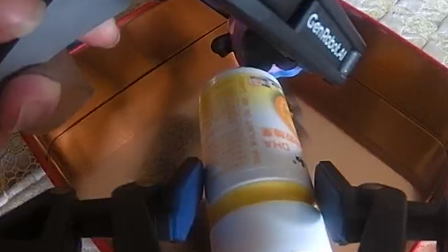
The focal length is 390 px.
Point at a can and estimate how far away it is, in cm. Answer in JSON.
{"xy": [267, 229], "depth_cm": 11.0}
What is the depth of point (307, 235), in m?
0.109
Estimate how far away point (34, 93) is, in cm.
10.3
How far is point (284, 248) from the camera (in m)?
0.105
